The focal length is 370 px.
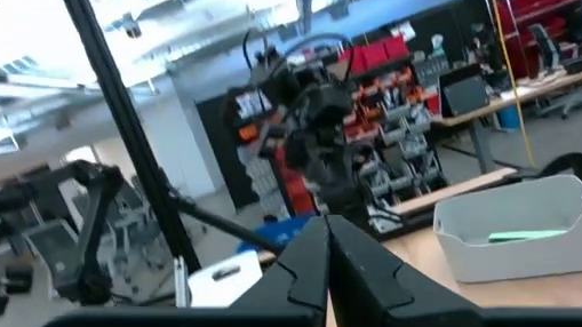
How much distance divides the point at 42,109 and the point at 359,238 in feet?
17.561

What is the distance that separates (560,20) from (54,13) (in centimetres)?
568.6

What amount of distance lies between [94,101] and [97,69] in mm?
4418

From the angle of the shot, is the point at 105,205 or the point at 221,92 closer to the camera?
the point at 105,205

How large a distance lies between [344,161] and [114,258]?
3.711 meters

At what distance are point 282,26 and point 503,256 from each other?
184.81 inches

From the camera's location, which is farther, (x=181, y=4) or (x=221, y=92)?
(x=221, y=92)

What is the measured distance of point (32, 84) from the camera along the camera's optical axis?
407.7 centimetres

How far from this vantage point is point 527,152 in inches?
138.14

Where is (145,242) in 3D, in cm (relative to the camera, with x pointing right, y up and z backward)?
(-161.6, -88.4, -408.3)

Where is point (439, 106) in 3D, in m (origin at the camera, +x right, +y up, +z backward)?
(0.939, 0.358, -2.341)

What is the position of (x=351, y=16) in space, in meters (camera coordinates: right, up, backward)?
(0.781, 1.897, -4.782)

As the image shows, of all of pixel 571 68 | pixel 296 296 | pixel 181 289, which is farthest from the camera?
pixel 571 68

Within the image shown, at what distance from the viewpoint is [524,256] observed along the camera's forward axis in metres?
0.468

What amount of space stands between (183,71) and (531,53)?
4.310 meters

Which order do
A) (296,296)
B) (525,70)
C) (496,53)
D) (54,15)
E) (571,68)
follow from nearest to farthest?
1. (296,296)
2. (571,68)
3. (496,53)
4. (54,15)
5. (525,70)

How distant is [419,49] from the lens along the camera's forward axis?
484.7 cm

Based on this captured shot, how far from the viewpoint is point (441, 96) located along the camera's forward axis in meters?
2.261

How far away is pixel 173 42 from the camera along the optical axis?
4689 millimetres

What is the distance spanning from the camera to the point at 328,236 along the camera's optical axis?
0.089 meters

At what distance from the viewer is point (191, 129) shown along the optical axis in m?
4.813

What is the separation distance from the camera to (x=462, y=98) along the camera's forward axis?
87.08 inches
